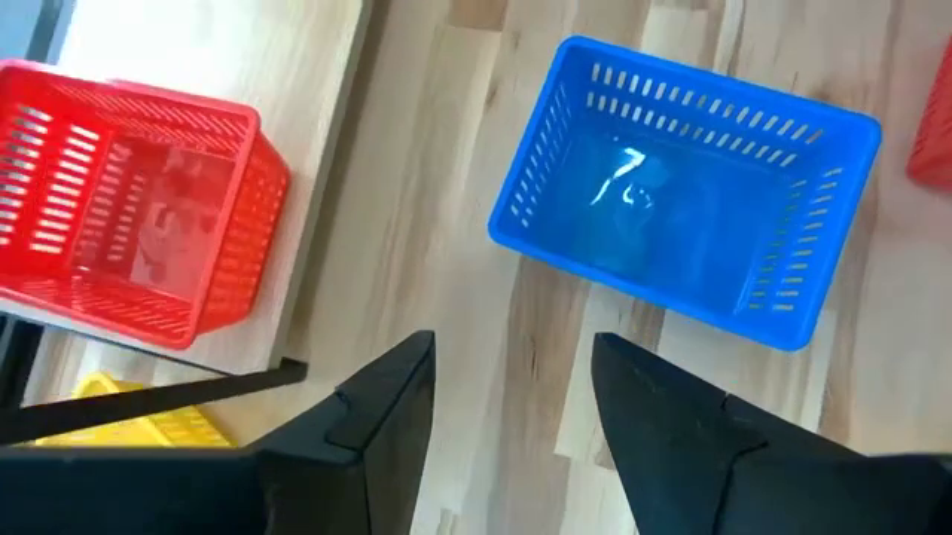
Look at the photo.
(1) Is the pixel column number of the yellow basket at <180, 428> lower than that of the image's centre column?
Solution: yes
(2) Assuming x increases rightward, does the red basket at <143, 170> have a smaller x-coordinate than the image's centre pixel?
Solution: yes
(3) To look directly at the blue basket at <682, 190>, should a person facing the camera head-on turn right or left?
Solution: left
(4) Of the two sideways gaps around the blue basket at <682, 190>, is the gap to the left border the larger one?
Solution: yes
